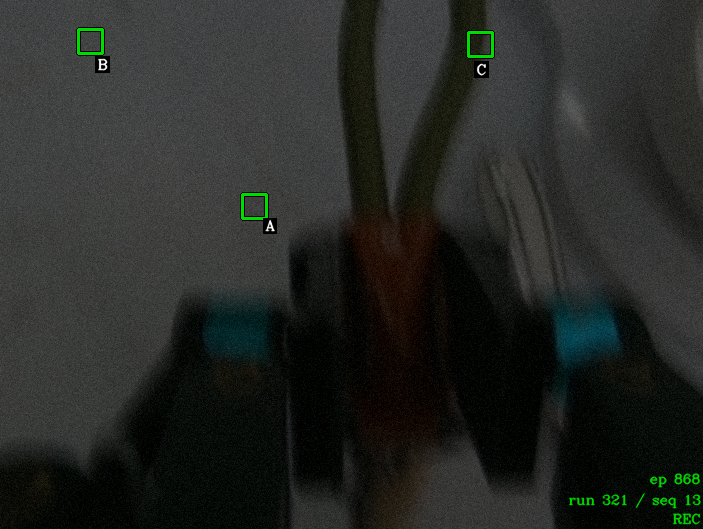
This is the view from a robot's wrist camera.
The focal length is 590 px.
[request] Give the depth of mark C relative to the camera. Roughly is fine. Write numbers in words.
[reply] Ten centimetres.
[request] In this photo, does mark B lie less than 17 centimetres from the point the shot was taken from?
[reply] No.
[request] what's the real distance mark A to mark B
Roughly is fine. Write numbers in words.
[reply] Eleven centimetres.
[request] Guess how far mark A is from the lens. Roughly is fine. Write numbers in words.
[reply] Twenty-one centimetres.
